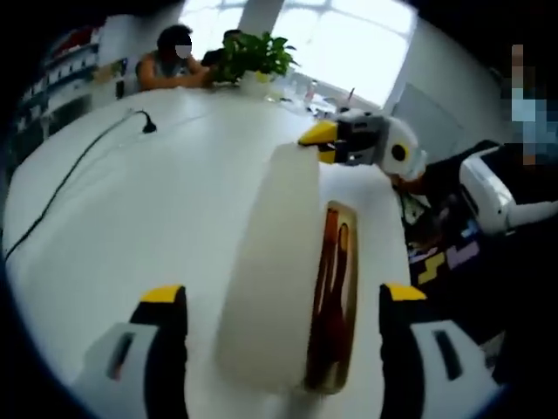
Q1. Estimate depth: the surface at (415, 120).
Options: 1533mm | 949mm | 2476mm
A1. 1533mm

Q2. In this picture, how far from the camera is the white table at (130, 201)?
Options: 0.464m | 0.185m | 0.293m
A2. 0.185m

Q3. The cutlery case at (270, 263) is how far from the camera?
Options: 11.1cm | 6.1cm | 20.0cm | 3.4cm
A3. 11.1cm

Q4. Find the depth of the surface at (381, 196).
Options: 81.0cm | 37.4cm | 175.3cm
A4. 37.4cm

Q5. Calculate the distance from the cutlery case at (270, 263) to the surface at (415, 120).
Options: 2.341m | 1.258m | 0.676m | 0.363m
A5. 2.341m

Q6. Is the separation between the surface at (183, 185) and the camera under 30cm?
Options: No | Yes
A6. Yes

